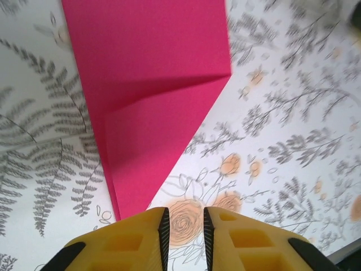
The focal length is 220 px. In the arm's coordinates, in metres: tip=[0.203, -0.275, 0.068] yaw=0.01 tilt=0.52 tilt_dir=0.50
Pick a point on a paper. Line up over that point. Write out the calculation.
Paper: at (152, 84)
Going straight down, the gripper lands at: (147, 173)
Error right in the picture ≈ 0.007 m
Error up in the picture ≈ 0.056 m
Picture right, in the arm's axes = (cos(yaw), sin(yaw)) = (cos(0.01), sin(0.01)) = (1.000, 0.010)
Picture up, in the arm's axes = (-sin(yaw), cos(yaw)) = (-0.010, 1.000)
Move = error right × picture right + error up × picture up = 0.007 × (1.000, 0.010) + 0.056 × (-0.010, 1.000) = (0.006, 0.056) m
Target = tip + move = (0.203, -0.275) + (0.006, 0.056) = (0.209, -0.219) m
Distance to move = √(0.006² + 0.056²) = 0.056 m
Lined up to begin with (within 0.02 m)? 0.056 ≥ 0.02, so no
